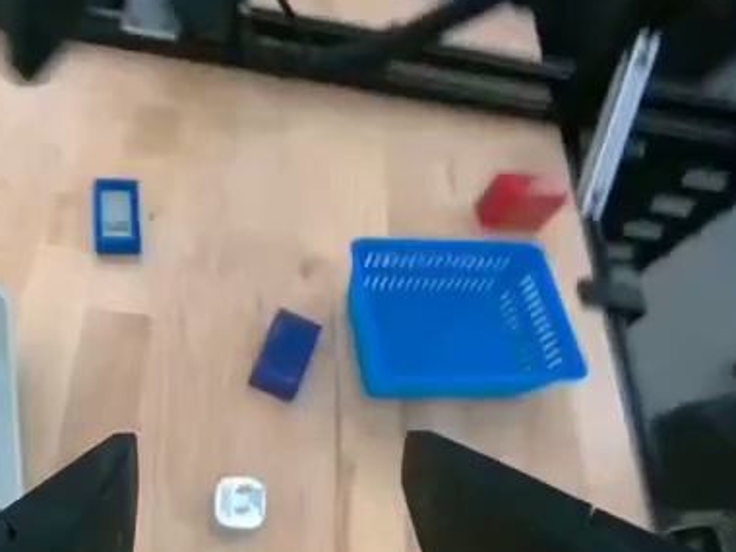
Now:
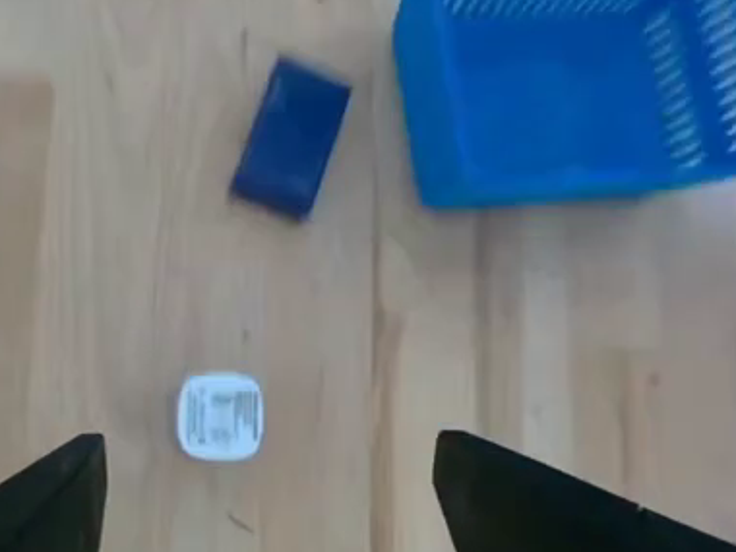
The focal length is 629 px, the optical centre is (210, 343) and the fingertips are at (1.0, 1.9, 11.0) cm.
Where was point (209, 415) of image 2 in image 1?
[234, 499]
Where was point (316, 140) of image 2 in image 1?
[299, 353]
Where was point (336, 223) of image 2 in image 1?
[312, 404]
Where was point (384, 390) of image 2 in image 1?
[343, 510]
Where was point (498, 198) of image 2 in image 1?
[411, 390]
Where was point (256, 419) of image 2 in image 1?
[261, 505]
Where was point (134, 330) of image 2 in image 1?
[190, 459]
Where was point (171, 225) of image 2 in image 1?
[213, 402]
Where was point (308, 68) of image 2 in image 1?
[296, 314]
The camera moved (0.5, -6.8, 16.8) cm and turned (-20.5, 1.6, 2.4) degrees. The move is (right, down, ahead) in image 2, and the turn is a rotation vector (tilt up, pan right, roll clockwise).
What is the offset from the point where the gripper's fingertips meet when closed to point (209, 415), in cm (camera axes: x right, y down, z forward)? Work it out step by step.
In image 1: (234, 499)
Lens distortion: small
Without the rotation = (234, 499) rotated by (20.5, -1.6, -2.4) degrees = (218, 270)
Parallax in y = 270 - 415 = -145 px
Pixels from centre = 270 - 343 = -73 px
Depth = (focal length · move down - pixels from centre · move ahead) / parallax = (629 · (-6.8) - (-73) · 16.8) / (-145) = (-4277.2 - (-1226.4)) / (-145) = -3050.8 / (-145) = 21.0 cm
Right of the camera = (x - centre x) · depth / focal length = (209 - 210) · 21.0 / 629 = 0.0 cm
Down from the camera = (y - centre y) · depth / focal length = (415 - 343) · 21.0 / 629 = 2.4 cm
Offset = (right, down, depth) - fingertips = (0.0, 2.4, 21.0) - (1.0, 1.9, 11.0) = (-1.0, 0.5, 10.0) cm
If I closed now, would that point be between the fingertips? no
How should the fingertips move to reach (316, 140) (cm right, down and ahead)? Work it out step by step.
In image 1: (299, 353)
Lens distortion: small
Without the rotation = (299, 353) rotated by (20.5, -1.6, -2.4) degrees = (281, 116)
Parallax in x = 281 - 316 = -35 px
Pixels from centre = 281 - 210 = 71 px
Depth = (focal length · move right - pixels from centre · move ahead) / parallax = (629 · 0.5 - 71 · 16.8) / (-35) = (314.5 - 1192.8) / (-35) = -878.3 / (-35) = 25.1 cm
Right of the camera = (x - centre x) · depth / focal length = (316 - 210) · 25.1 / 629 = 4.2 cm
Down from the camera = (y - centre y) · depth / focal length = (140 - 343) · 25.1 / 629 = -8.1 cm
Offset = (right, down, depth) - fingertips = (4.2, -8.1, 25.1) - (1.0, 1.9, 11.0) = (3.2, -10.0, 14.1) cm
If I closed now, would that point be between the fingertips? no
